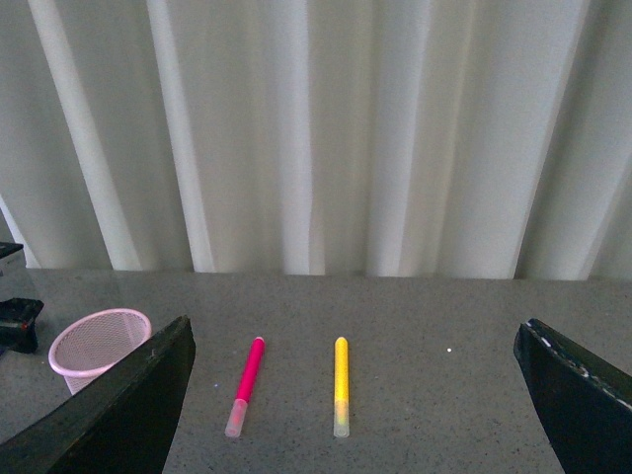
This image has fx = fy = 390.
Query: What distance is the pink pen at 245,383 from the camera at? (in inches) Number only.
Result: 17.4
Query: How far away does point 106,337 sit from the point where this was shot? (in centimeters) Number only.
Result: 40.1
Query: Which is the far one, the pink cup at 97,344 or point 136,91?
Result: point 136,91
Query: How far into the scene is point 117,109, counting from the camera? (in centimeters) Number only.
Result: 55.2
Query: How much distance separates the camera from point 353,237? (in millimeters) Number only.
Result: 674
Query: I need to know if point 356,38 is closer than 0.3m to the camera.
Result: no
